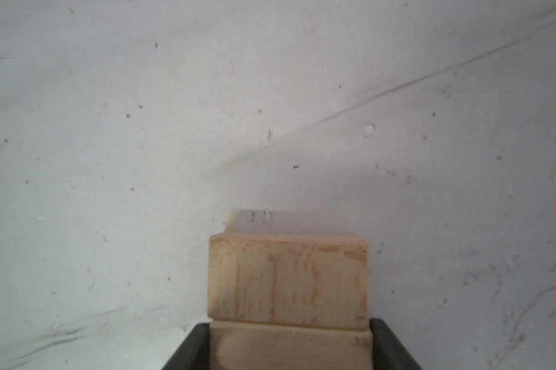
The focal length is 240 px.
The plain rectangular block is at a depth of 0.08 m.
